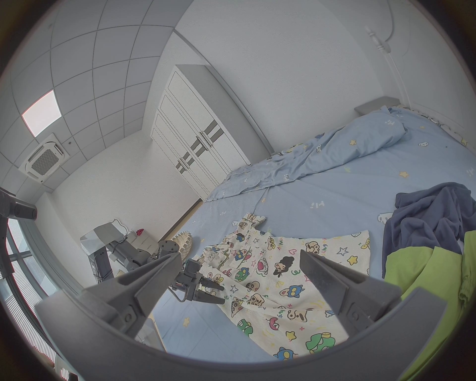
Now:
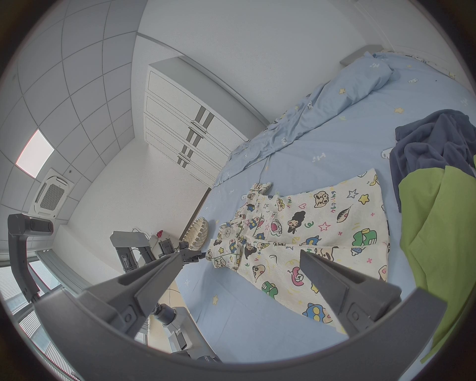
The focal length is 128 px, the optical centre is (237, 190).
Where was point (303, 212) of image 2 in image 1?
[292, 258]
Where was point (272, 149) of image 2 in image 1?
[272, 182]
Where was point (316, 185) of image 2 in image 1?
[309, 233]
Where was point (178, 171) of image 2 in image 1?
[175, 175]
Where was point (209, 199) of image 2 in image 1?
[198, 212]
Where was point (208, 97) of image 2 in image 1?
[222, 113]
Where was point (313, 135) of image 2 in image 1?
[316, 179]
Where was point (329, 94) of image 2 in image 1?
[339, 142]
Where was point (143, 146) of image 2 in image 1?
[147, 140]
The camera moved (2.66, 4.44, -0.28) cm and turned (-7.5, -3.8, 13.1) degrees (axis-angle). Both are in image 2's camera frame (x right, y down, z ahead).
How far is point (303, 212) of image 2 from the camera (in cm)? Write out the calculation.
Match in image 1: (292, 258)
Lens distortion: too large to triangulate
Estimated depth ≈ 32.0 cm
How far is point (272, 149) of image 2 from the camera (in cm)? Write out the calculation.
Match in image 1: (272, 182)
Lens distortion: small
Corrected for the turn = (272, 182) rotated by (7.5, 3.8, -13.1) degrees = (277, 156)
Shift in y = 156 - 149 = 7 px, too small to triangulate
Estimated depth ≈ 71.2 cm
